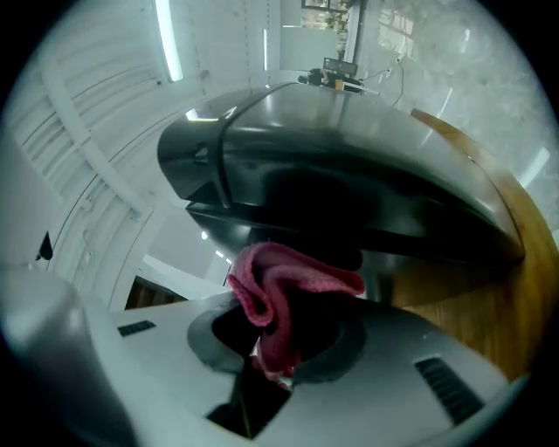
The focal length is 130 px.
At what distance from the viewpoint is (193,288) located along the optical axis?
3.023 feet

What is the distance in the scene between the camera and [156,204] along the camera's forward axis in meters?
1.179

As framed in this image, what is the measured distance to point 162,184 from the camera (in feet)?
4.027

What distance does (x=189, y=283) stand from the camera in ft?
3.095

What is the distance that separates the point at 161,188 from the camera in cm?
121.8
